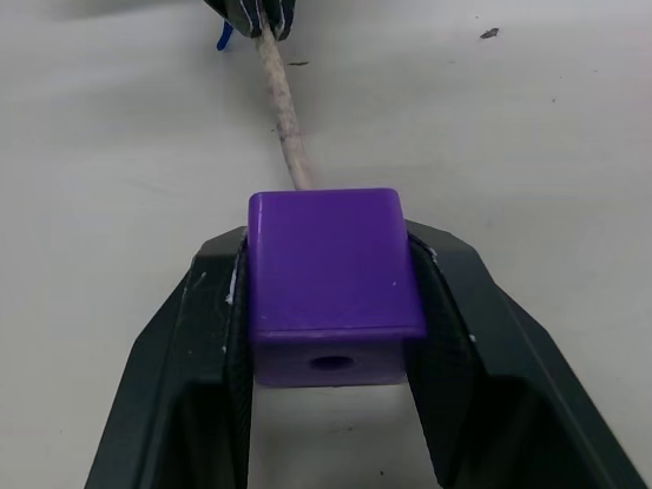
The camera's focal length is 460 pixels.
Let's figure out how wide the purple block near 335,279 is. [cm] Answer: 2.7 centimetres.
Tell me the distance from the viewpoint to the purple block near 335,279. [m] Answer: 0.075 metres.
